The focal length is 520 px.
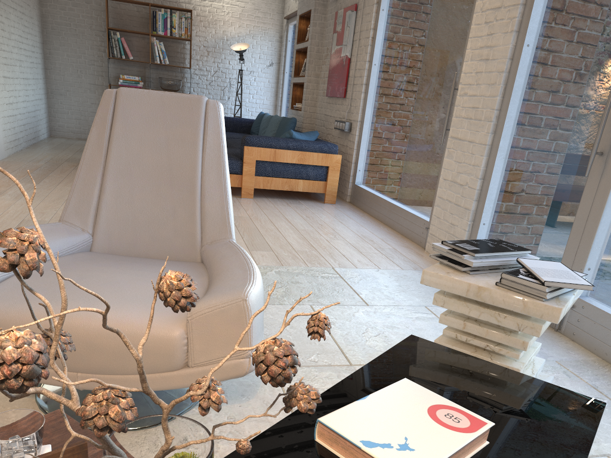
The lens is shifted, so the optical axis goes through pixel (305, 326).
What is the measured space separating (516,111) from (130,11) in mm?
7708

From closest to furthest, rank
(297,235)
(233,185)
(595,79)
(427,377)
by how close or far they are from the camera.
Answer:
(427,377)
(595,79)
(297,235)
(233,185)

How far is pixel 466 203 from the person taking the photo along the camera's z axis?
371cm

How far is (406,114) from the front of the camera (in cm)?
482

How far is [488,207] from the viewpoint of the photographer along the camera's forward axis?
3.58 metres

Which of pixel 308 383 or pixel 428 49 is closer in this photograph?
pixel 308 383

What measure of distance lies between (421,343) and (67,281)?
44.6 inches

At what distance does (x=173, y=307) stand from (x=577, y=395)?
1388mm

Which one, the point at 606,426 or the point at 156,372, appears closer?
the point at 156,372

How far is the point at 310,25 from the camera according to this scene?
22.6 feet

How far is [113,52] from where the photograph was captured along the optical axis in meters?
8.44

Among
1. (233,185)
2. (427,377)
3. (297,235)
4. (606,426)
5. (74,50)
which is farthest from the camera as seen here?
(74,50)

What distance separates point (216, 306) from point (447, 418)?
0.66 meters

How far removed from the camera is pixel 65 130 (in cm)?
902

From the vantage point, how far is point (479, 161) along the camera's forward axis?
3562 millimetres

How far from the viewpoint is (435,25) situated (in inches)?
170

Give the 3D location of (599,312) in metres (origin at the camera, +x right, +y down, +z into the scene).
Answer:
(1.49, -0.07, 2.64)

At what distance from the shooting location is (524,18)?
3.18 m

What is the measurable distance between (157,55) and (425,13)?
5674 millimetres

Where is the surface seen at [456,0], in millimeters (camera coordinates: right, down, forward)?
(1166, -2510, 4008)

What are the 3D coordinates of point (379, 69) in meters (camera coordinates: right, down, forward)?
(0.77, -2.67, 5.42)

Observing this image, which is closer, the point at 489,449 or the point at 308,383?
the point at 489,449

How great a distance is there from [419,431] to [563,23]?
2937 millimetres
